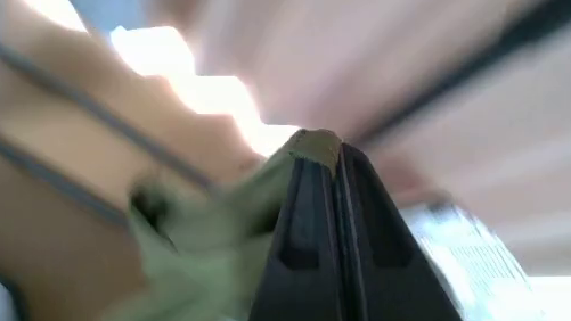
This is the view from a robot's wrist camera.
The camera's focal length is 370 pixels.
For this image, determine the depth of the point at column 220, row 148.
~82.8 cm
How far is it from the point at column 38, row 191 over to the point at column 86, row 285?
~19.2 cm
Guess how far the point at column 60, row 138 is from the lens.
~72.2 cm
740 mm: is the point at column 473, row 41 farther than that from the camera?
No
